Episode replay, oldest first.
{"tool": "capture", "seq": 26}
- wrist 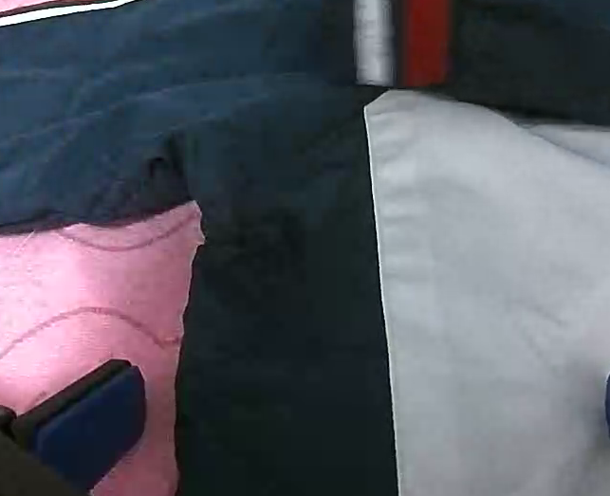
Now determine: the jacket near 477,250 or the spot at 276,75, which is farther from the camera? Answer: The spot at 276,75.
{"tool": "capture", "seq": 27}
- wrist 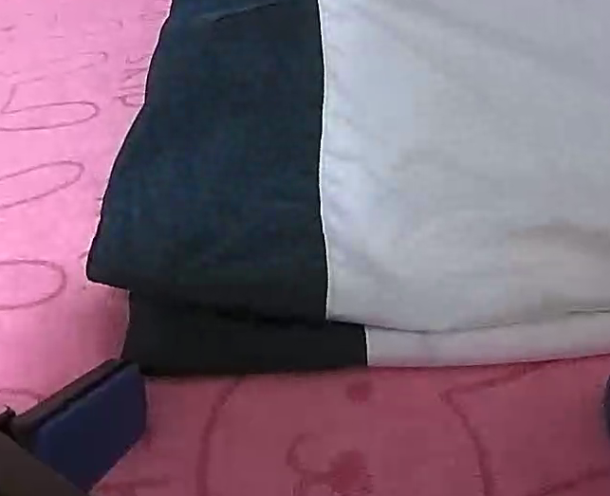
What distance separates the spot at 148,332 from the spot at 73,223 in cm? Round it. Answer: 7 centimeters.
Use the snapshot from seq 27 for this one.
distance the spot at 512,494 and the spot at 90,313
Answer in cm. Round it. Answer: 11 centimeters.
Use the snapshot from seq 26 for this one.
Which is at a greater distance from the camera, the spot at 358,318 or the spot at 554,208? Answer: The spot at 554,208.
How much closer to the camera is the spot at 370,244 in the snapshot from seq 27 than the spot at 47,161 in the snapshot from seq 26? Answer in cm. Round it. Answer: 4 centimeters.
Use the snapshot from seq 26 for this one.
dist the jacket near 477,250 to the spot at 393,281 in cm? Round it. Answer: 2 centimeters.
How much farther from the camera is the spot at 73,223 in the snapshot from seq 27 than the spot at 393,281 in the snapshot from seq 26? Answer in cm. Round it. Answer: 5 centimeters.
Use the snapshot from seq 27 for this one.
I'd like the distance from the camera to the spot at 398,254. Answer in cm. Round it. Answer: 15 centimeters.
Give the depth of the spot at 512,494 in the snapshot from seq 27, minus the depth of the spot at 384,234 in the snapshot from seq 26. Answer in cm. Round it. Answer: -5 centimeters.
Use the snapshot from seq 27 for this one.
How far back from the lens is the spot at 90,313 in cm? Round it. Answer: 18 centimeters.
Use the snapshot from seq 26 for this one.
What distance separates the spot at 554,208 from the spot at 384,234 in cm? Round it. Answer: 5 centimeters.
